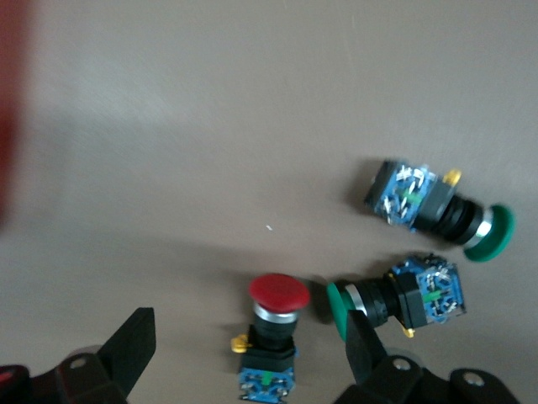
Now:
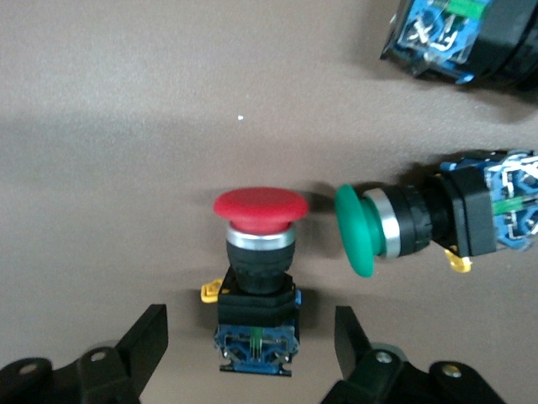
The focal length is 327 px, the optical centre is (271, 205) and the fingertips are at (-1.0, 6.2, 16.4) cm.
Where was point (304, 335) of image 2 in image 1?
[298, 378]
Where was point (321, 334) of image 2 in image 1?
[308, 376]
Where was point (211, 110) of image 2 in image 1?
[249, 220]
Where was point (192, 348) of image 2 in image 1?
[220, 382]
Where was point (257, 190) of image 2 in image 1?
[276, 280]
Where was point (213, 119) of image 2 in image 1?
[249, 226]
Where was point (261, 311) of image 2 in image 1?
[272, 361]
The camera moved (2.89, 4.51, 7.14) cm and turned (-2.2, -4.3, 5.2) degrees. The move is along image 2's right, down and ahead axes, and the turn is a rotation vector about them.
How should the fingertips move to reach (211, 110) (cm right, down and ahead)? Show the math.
In image 1: (249, 220)
Lens distortion: small
Without the rotation = (249, 220) rotated by (2.2, 4.3, -5.2) degrees = (274, 208)
Parallax in y = 208 - 110 = 98 px
Pixels from centre = 208 - 205 = 3 px
Depth = (focal length · move down - pixels from centre · move ahead) / parallax = (327 · 4.51 - 3 · 7.14) / 98 = (1474.77 - 21.42) / 98 = 1453.35 / 98 = 14.8 cm
Right of the camera = (x - centre x) · depth / focal length = (211 - 271) · 14.8 / 327 = -2.7 cm
Down from the camera = (y - centre y) · depth / focal length = (110 - 205) · 14.8 / 327 = -4.3 cm
Offset = (right, down, depth) - fingertips = (-2.7, -4.3, 14.8) - (-1.0, 6.2, 16.4) = (-1.7, -10.5, -1.6) cm
Would closing now pinch that exact spot? no
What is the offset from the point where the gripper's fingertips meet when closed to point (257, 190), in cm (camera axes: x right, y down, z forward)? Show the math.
In image 1: (276, 280)
Lens distortion: small
Without the rotation = (276, 280) rotated by (2.2, 4.3, -5.2) degrees = (307, 265)
Parallax in y = 265 - 190 = 75 px
Pixels from centre = 265 - 205 = 60 px
Depth = (focal length · move down - pixels from centre · move ahead) / parallax = (327 · 4.51 - 60 · 7.14) / 75 = (1474.77 - 428.4) / 75 = 1046.37 / 75 = 14.0 cm
Right of the camera = (x - centre x) · depth / focal length = (257 - 271) · 14.0 / 327 = -0.6 cm
Down from the camera = (y - centre y) · depth / focal length = (190 - 205) · 14.0 / 327 = -0.6 cm
Offset = (right, down, depth) - fingertips = (-0.6, -0.6, 14.0) - (-1.0, 6.2, 16.4) = (0.4, -6.8, -2.4) cm
Would closing now pinch that exact spot? no
